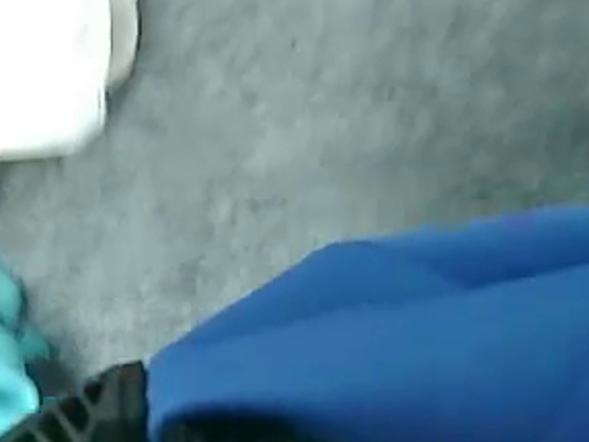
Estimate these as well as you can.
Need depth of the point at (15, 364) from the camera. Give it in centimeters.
about 28.7cm

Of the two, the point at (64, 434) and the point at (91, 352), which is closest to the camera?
the point at (64, 434)

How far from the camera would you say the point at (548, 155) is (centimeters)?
about 30.0cm

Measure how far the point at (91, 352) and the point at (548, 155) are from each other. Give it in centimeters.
about 16.4cm

